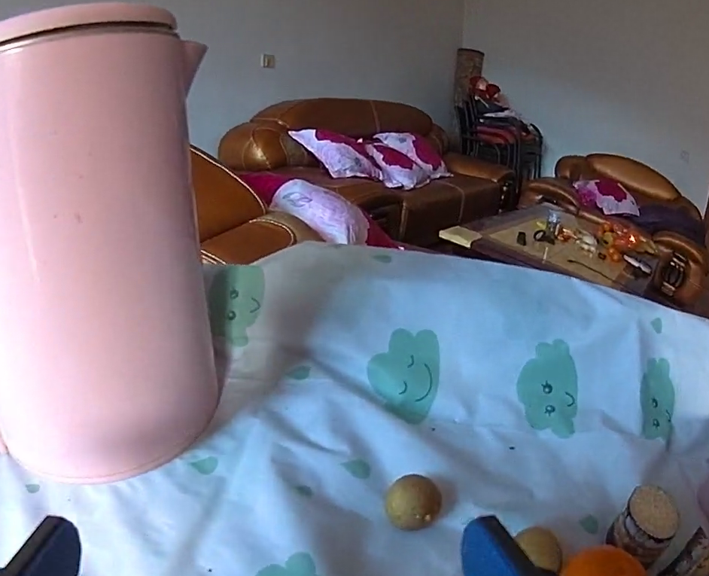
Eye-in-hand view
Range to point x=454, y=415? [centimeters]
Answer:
26.1
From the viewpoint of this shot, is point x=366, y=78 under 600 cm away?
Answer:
Yes.
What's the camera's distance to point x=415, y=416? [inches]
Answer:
10.1
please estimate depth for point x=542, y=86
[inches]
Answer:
152.1
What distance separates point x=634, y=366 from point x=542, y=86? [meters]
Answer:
4.441
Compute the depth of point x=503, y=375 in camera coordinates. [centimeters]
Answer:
27.5
